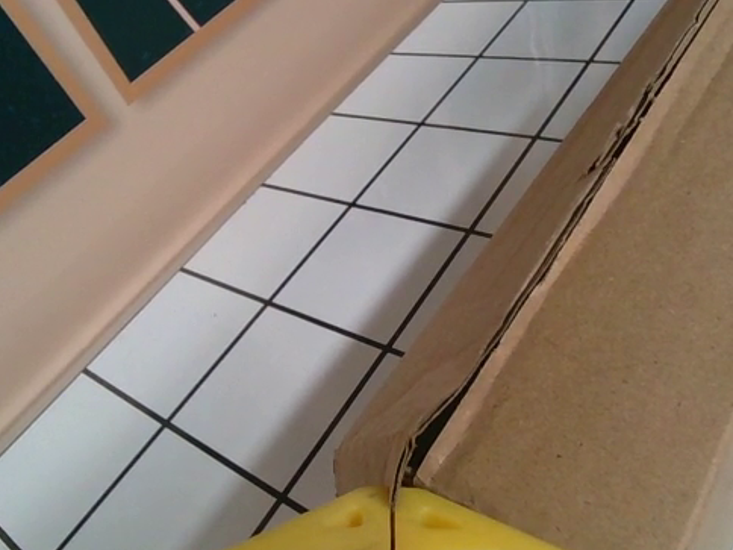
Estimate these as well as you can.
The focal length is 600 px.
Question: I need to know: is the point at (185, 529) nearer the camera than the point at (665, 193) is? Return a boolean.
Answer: false

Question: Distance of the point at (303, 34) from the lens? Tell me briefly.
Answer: 555 millimeters.

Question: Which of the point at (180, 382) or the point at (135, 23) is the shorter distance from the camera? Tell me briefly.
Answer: The point at (180, 382) sits closer.

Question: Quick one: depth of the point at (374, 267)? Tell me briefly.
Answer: That's 393 millimeters.

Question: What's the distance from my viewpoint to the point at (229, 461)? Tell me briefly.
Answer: That's 324 millimeters.

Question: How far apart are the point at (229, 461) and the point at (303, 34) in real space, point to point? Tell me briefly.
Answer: That's roughly 396 millimeters.

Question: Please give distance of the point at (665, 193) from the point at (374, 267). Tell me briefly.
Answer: They're about 261 millimeters apart.

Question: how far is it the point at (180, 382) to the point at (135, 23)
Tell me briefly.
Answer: Roughly 258 millimeters in a straight line.

